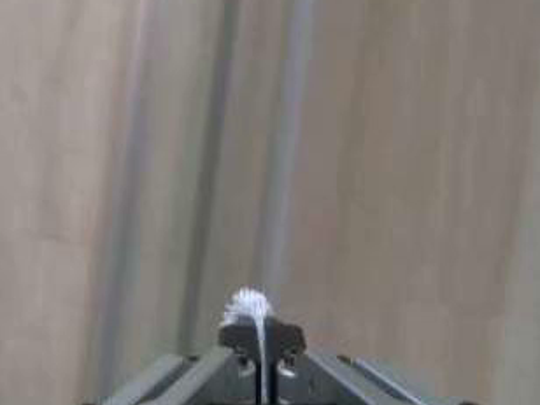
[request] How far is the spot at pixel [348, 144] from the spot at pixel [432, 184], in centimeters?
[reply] Roughly 11.5 centimeters in a straight line.
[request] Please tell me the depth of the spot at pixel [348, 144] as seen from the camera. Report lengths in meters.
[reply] Looks like 0.755 meters.
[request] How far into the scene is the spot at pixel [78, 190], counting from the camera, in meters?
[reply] Approximately 0.697 meters.
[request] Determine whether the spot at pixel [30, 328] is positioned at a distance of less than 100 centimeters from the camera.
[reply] Yes.
